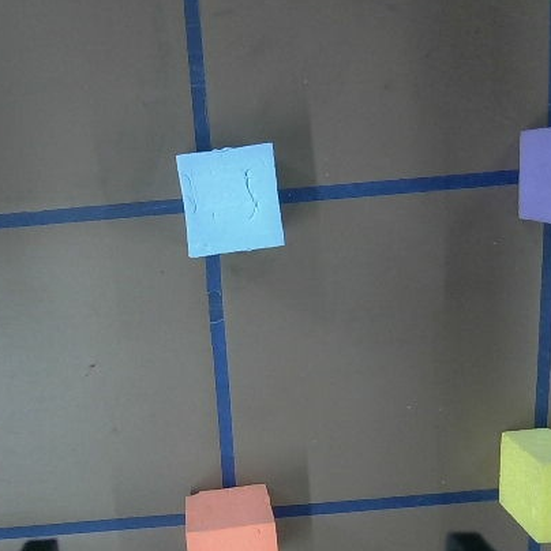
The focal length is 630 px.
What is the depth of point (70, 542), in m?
0.492
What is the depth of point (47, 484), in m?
0.480
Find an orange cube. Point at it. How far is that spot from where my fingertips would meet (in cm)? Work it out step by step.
Where the fingertips would meet: at (248, 550), depth ≈ 16.0 cm
Orange cube: at (231, 523), depth ≈ 43.4 cm
Forward = object depth - fingertip depth = 43.4 - 16.0 = 27.4 cm
Right of the fingertips ≈ 0.8 cm
Down from the fingertips ≈ 8.0 cm
Straight-line distance = √(forward² + right² + down²) = √(27.4² + 0.8² + 8.0²) = 28.6 cm
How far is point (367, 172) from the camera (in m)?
0.429
